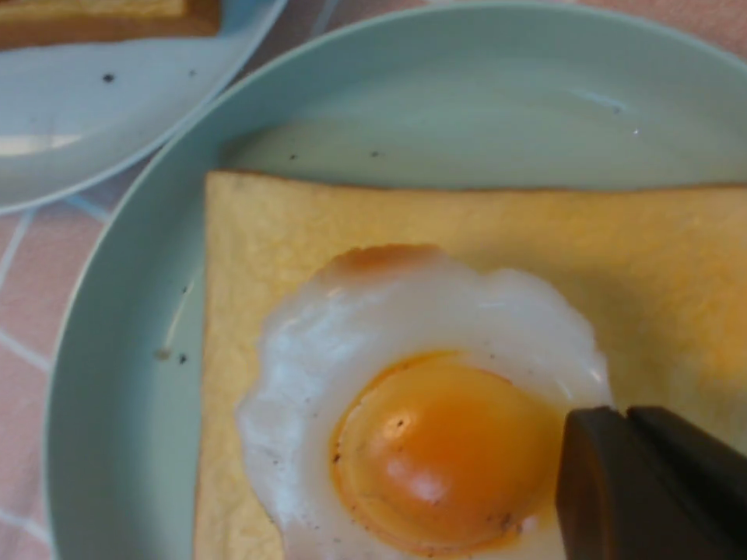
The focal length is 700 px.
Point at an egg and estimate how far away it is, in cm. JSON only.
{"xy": [433, 360], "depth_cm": 11.9}
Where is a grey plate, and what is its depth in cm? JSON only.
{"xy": [496, 94], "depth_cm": 17.0}
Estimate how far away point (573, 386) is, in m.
0.116
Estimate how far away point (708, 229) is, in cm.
14.7
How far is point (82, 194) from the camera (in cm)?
19.1
